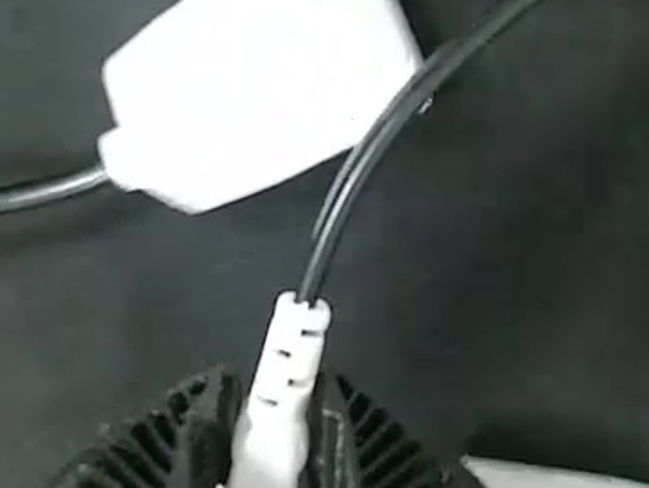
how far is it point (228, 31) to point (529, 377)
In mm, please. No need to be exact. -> Just about 83 millimeters.
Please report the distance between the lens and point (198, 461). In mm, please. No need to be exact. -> I'd estimate 112 millimeters.
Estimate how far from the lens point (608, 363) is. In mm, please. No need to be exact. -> Roughly 150 millimeters from the viewpoint.
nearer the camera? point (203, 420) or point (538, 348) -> It looks like point (203, 420) is nearer.
